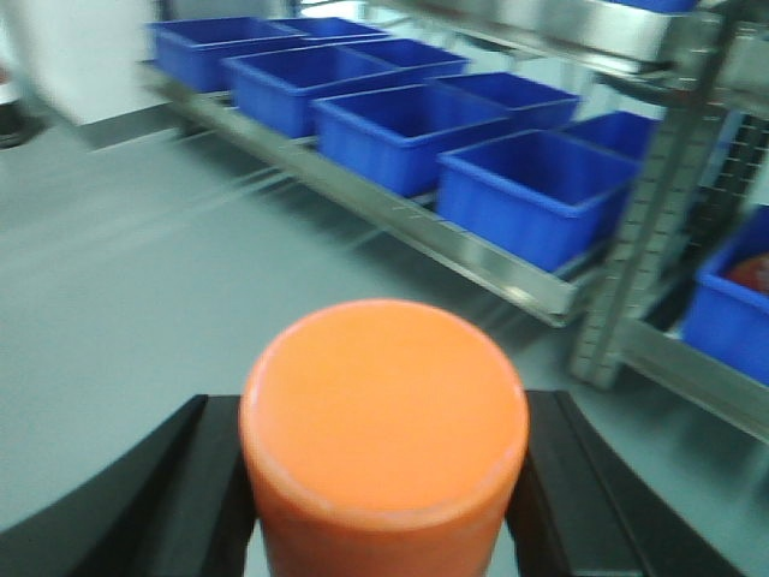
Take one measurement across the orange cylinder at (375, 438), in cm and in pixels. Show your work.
True span ≈ 4.9 cm
Edge pixels: (239, 438), (529, 438)
Span in pixels = 529 − 239 = 290 px
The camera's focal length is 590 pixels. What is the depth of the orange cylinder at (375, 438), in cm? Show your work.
Distance = focal length × true span / span in pixels = 590 × 4.9 / 290 = 10.0 cm
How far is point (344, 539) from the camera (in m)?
0.089
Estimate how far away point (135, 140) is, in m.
2.419
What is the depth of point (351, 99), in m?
1.676
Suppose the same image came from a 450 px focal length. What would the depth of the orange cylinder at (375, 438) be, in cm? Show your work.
Distance = focal length × true span / span in pixels = 450 × 4.9 / 290 = 7.6 cm
